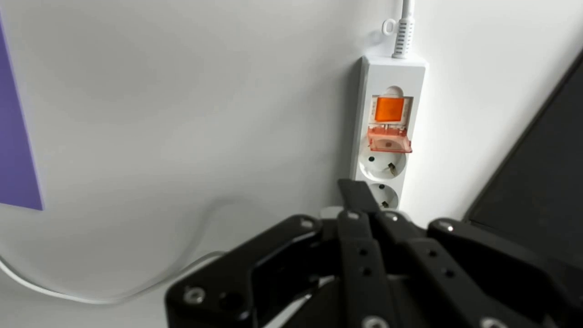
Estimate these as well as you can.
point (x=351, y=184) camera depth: 16.0 cm
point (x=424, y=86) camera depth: 29.9 cm
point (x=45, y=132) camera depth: 35.9 cm
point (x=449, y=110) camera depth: 30.6 cm
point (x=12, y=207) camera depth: 41.1 cm
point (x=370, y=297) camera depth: 7.7 cm
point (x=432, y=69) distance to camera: 29.2 cm
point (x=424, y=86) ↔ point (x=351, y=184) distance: 18.4 cm
